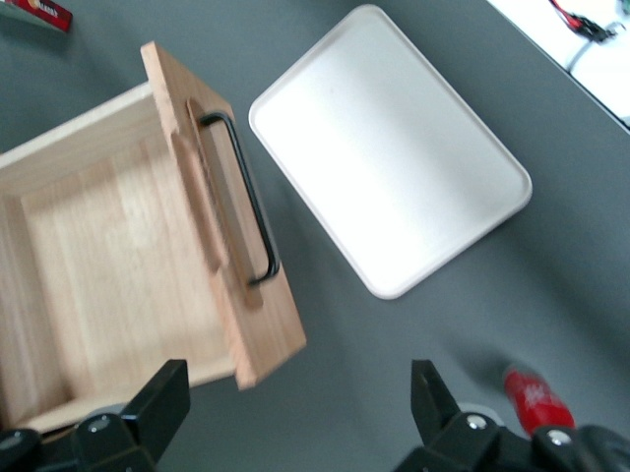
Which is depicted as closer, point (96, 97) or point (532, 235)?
point (532, 235)

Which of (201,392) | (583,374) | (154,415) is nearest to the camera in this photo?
(154,415)

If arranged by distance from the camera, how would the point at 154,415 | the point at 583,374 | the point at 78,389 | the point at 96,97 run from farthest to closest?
1. the point at 96,97
2. the point at 583,374
3. the point at 78,389
4. the point at 154,415

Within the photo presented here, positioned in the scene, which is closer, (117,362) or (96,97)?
(117,362)

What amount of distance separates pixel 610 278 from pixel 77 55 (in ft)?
3.203

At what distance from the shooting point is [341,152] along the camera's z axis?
58.8cm

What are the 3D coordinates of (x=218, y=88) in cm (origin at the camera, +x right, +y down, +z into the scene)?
(-17.4, -25.4, 64.9)

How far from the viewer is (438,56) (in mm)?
554

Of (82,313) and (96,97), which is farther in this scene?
(96,97)

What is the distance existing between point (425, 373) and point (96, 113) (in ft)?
1.359

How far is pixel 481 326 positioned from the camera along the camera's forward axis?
0.533 m

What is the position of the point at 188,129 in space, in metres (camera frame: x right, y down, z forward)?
(-0.113, -0.092, 0.325)

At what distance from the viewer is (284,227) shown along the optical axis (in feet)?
2.005

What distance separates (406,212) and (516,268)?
0.557 ft

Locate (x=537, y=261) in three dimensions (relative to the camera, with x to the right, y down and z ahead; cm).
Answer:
(29.9, 3.4, 51.6)

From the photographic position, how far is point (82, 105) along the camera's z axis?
28.58 inches

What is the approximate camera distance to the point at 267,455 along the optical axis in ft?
2.013

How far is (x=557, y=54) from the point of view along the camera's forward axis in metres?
0.511

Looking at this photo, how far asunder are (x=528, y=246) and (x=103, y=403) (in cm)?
54.6

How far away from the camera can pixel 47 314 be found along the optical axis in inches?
18.57

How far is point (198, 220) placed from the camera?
30.6 cm

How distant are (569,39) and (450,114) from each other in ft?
0.584

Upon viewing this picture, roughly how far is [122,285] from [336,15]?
50.7cm
